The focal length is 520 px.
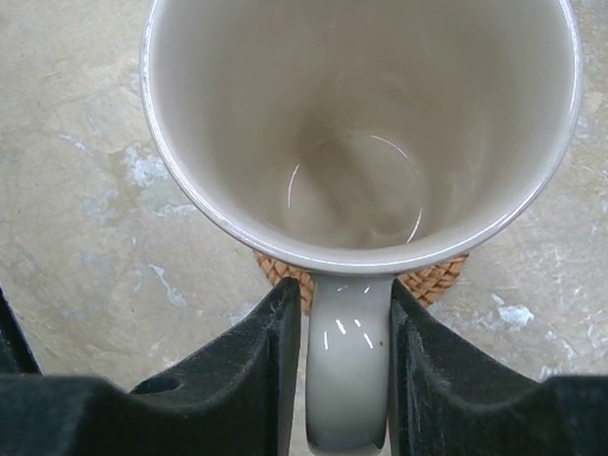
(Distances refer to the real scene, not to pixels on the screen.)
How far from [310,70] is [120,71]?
0.144 meters

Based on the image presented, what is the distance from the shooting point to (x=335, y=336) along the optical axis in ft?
0.384

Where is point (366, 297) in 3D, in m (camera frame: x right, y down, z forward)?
(0.015, 0.016, 0.120)

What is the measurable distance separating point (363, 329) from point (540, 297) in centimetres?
15.2

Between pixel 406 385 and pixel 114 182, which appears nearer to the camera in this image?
pixel 406 385

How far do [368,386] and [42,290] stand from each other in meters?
0.196

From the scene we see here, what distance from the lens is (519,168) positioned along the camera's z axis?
4.40 inches

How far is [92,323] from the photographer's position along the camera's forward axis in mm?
249

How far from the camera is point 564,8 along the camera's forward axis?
0.102 metres

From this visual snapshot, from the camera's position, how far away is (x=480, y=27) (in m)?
0.127

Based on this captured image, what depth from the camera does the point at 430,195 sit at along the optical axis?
0.683 ft

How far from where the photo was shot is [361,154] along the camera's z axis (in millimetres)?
224

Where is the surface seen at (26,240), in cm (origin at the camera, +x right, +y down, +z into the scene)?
(-13.4, 0.6, 25.9)

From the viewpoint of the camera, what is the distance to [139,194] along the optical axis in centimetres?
25.9

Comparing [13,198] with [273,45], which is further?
[13,198]

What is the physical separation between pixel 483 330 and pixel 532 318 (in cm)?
2.4

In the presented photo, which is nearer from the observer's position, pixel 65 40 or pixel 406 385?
pixel 406 385
